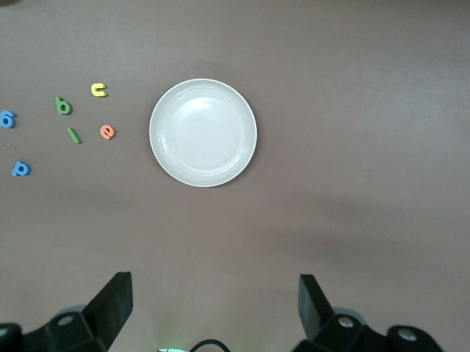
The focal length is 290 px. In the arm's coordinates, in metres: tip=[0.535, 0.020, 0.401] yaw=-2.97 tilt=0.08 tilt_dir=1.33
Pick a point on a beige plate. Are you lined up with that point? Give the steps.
Beige plate: at (202, 132)
Spot straight below the gripper: (235, 170)
Gap right in the image ≈ -0.062 m
Gap up in the image ≈ 0.074 m
Image right, in the arm's axes = (cos(yaw), sin(yaw)) = (cos(-2.97), sin(-2.97)) = (-0.985, -0.171)
Image up, in the arm's axes = (-sin(yaw), cos(yaw)) = (0.171, -0.985)
Move = gap right × image right + gap up × image up = -0.062 × (-0.985, -0.171) + 0.074 × (0.171, -0.985) = (0.074, -0.062) m
Target = tip + move = (0.535, 0.020) + (0.074, -0.062) = (0.609, -0.042) m
Distance to move = √(0.074² + (-0.062)²) = 0.097 m
Lined up (within 0.02 m)? 0.097 ≥ 0.02, so no
